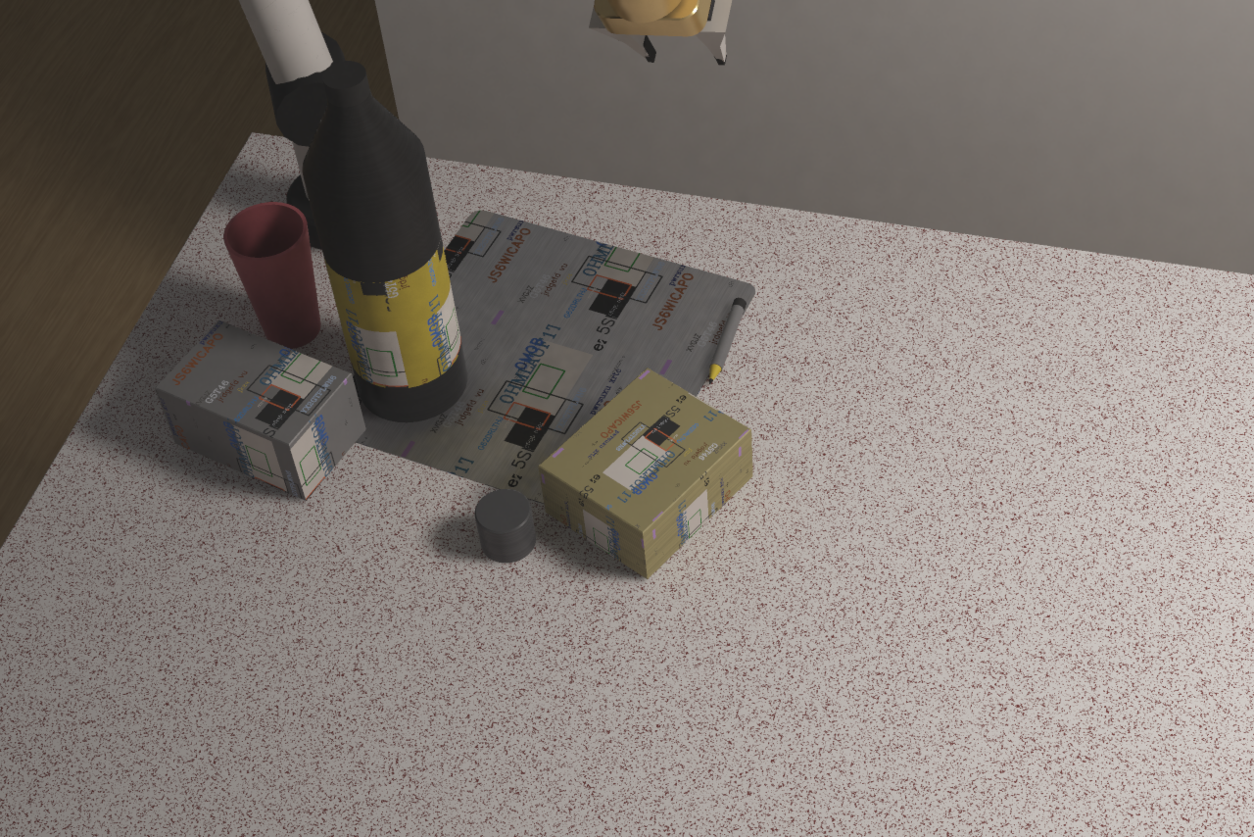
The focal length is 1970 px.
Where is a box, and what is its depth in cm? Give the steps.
Position in the image: (647, 471)
Edge pixels: (580, 534), (711, 406)
Size in pixels = √((711 - 580)² + (534 - 406)²) = 183 px
Actual size ≈ 13.5 cm
Distance = focal length · actual size / size in pixels = 1970 · 13.5 / 183 = 145.3 cm
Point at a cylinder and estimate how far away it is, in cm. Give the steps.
Position in the image: (506, 525)
Edge pixels: (499, 489), (511, 562)
Size in pixels = √((511 - 499)² + (562 - 489)²) = 74 px
Actual size ≈ 5.4 cm
Distance = focal length · actual size / size in pixels = 1970 · 5.4 / 74 = 143.8 cm
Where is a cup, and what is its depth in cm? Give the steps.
Position in the image: (276, 270)
Edge pixels: (253, 204), (313, 339)
Size in pixels = √((313 - 253)² + (339 - 204)²) = 148 px
Actual size ≈ 12.0 cm
Distance = focal length · actual size / size in pixels = 1970 · 12.0 / 148 = 159.7 cm
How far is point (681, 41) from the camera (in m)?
1.975
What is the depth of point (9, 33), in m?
3.235
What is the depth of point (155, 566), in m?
1.472
